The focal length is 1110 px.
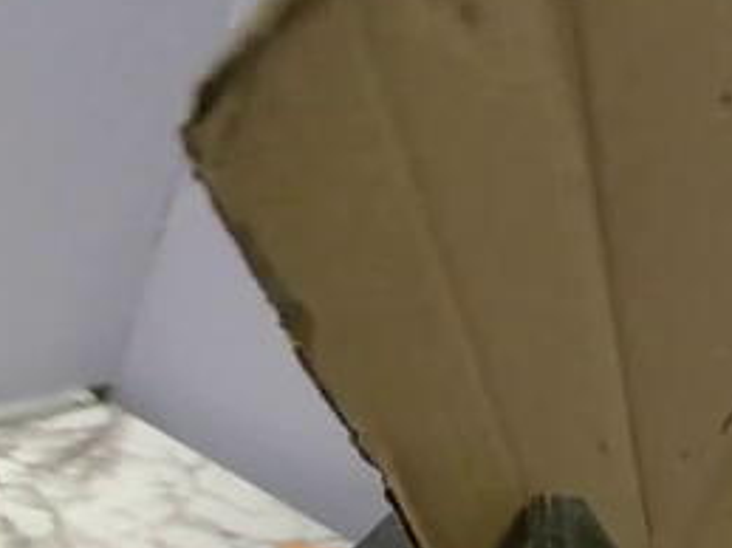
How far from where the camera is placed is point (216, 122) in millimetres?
86

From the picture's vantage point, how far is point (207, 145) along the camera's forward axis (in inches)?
3.40

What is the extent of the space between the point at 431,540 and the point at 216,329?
840 mm

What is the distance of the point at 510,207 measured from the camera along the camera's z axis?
11.8 centimetres

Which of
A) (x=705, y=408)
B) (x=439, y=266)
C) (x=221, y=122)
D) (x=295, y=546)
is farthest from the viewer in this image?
(x=295, y=546)

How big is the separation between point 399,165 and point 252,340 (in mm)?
843

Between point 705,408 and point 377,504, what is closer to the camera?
point 705,408

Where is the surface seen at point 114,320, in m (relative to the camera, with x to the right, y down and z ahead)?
(-0.206, 0.041, 0.967)

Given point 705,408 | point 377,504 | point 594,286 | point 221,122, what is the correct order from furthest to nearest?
point 377,504 > point 705,408 > point 594,286 > point 221,122

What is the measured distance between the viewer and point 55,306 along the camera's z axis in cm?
88.7

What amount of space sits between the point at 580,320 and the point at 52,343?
0.817m

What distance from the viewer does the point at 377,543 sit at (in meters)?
0.124

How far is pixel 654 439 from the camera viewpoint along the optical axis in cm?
17.3

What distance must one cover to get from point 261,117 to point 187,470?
2.662 feet

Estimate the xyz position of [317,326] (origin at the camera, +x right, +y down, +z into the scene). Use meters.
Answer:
(-0.004, 0.005, 0.100)

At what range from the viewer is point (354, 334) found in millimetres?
103

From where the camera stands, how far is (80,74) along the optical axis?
2.654ft

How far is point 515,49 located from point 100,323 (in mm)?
871

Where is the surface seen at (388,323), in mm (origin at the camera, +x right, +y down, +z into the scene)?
(2, 5, 107)

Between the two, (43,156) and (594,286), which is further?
(43,156)

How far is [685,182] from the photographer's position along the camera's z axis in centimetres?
15.2

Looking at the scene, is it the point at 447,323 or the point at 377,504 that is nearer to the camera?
the point at 447,323

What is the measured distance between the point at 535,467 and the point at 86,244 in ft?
2.589
